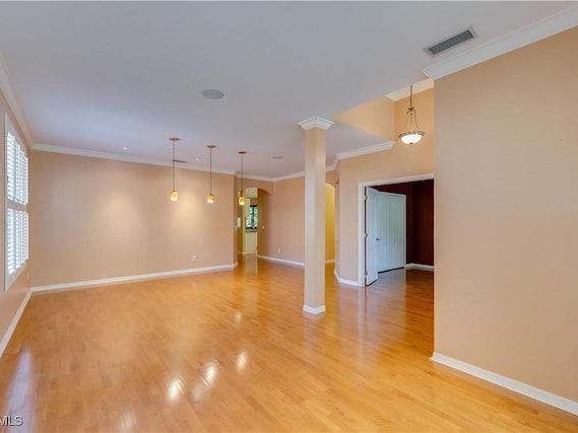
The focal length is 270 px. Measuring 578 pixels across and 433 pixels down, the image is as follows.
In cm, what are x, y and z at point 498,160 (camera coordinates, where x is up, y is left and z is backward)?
(50, -187, -253)

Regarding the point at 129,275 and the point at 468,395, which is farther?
the point at 129,275

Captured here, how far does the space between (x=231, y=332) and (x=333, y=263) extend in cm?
616

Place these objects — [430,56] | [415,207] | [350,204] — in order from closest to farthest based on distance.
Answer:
[430,56]
[350,204]
[415,207]

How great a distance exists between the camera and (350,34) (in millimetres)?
2305

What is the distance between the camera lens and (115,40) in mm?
2259

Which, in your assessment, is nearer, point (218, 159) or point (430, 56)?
point (430, 56)

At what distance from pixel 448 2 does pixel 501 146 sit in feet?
4.22

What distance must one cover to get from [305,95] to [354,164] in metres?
3.09

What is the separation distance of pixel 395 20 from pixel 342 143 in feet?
11.1

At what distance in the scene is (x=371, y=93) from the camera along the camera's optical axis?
11.0 feet

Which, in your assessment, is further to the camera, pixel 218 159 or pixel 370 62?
pixel 218 159

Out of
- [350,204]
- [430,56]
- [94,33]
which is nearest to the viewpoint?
[94,33]

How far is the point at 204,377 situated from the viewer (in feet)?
8.21

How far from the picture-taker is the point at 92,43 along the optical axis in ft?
7.49

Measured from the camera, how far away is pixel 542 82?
232 centimetres

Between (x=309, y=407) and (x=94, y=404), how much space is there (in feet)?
5.58

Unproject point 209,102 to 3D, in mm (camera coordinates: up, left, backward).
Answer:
(1483, 1041, -3503)

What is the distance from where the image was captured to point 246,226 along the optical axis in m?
11.7

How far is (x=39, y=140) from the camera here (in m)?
4.96

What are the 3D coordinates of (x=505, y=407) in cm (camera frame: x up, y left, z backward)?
(-149, -168, -220)

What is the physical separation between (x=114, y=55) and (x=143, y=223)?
15.8 ft

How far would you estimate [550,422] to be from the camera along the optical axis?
6.72ft
